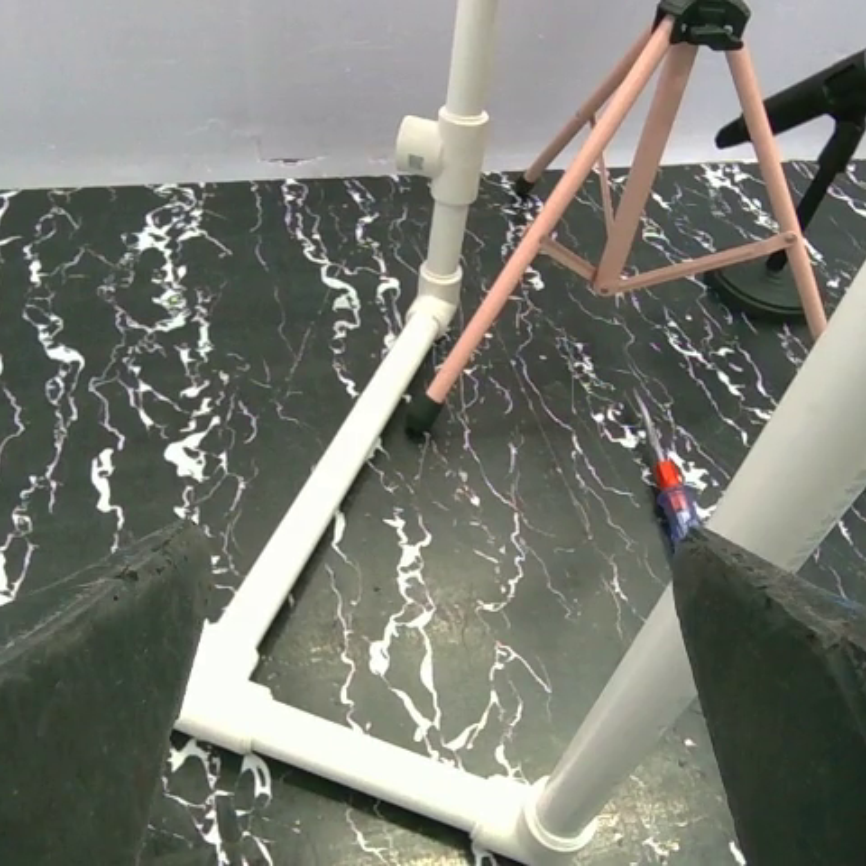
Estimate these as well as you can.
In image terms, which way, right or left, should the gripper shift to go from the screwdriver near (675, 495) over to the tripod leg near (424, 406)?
Left
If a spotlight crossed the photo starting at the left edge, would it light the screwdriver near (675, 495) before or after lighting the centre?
After
